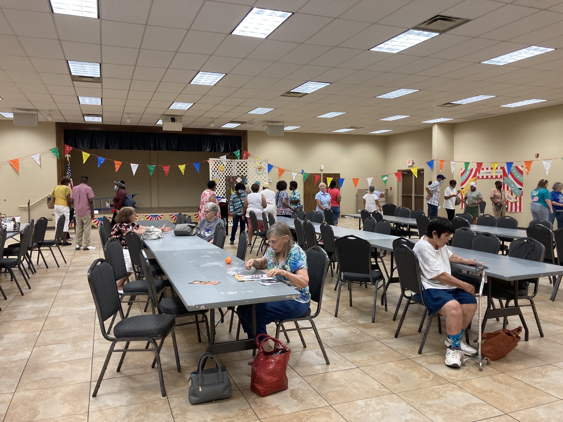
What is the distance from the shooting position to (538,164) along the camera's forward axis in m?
10.5

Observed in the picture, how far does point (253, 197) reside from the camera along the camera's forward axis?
8.40 metres

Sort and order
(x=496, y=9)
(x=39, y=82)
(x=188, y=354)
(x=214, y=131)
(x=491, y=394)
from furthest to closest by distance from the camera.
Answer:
(x=214, y=131)
(x=39, y=82)
(x=496, y=9)
(x=188, y=354)
(x=491, y=394)

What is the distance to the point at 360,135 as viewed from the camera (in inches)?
617

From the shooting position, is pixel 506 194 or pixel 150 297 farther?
pixel 506 194

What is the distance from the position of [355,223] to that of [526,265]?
967cm

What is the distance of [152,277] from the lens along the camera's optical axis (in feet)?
10.1

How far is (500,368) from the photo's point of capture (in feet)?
9.93

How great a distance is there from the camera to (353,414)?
2.44m

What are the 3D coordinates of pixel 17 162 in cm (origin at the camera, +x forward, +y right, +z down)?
(1148, -712, -130)

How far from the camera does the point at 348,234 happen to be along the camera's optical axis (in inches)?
221

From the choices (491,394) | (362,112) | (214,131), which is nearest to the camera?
(491,394)

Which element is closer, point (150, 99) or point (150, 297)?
point (150, 297)

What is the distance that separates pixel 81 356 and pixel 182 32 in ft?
11.9

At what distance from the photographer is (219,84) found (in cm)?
753

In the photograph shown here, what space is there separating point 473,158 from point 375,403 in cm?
1144

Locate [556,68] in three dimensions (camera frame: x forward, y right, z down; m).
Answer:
(6.68, 4.32, -2.25)

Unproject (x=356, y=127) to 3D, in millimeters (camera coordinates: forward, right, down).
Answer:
(13367, 2361, -2631)

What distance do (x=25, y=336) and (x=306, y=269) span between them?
8.59 feet

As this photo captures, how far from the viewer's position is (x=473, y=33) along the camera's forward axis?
5082mm

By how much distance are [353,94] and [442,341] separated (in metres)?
5.99

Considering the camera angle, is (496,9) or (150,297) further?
(496,9)

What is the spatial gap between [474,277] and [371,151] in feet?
40.7
